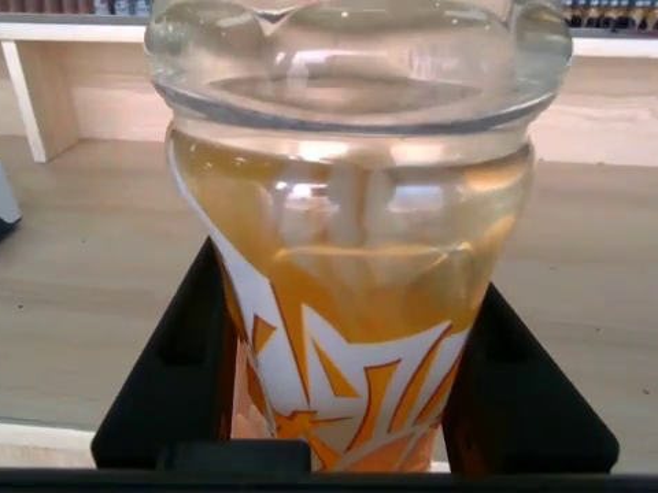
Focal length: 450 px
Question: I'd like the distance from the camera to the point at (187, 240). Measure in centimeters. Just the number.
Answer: 38.1

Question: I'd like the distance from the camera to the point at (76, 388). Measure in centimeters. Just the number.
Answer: 24.5

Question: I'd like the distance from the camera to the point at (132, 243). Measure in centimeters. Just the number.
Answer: 37.2

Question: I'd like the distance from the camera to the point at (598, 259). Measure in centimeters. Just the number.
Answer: 40.6

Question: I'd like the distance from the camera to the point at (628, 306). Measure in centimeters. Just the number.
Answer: 35.6

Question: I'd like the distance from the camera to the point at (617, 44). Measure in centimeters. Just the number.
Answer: 49.6

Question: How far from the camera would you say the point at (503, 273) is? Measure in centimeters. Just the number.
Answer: 37.8

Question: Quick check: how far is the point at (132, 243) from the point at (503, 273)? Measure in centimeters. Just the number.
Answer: 31.3

